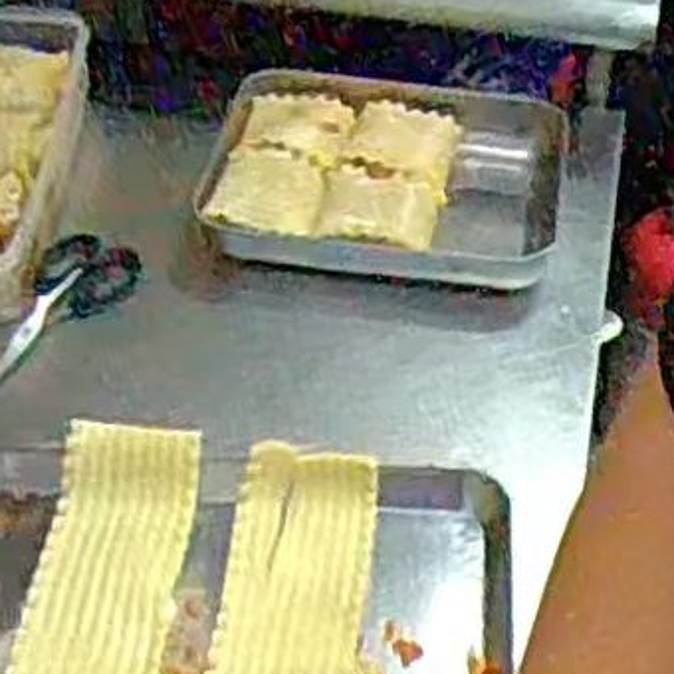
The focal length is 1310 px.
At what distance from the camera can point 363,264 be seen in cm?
89.7

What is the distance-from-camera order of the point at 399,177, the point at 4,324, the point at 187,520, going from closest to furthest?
the point at 187,520 → the point at 4,324 → the point at 399,177

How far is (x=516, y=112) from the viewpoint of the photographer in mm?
994

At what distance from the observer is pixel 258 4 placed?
1005 millimetres

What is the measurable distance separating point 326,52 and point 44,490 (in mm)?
447

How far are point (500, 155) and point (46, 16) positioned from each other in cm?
35.2

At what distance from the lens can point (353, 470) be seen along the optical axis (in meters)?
0.763

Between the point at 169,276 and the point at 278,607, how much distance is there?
0.843 feet

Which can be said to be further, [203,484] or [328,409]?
[328,409]

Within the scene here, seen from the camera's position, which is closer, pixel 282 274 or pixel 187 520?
pixel 187 520

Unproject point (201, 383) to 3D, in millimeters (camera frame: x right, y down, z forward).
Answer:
(-86, 30, 853)

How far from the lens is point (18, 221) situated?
2.819 feet

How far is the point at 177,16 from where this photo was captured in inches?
40.81

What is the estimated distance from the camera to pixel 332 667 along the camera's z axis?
702mm

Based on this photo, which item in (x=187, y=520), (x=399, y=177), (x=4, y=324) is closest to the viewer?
(x=187, y=520)

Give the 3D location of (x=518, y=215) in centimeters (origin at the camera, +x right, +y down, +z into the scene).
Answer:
(13.8, -9.3, 98.8)

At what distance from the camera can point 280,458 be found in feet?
2.516

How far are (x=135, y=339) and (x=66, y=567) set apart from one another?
0.561 feet

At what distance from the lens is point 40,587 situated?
73.2 centimetres

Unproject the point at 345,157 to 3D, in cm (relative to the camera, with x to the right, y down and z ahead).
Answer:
(0.7, -12.9, 94.6)

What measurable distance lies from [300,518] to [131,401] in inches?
5.84

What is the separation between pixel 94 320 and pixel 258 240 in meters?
0.120

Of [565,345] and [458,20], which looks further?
[458,20]
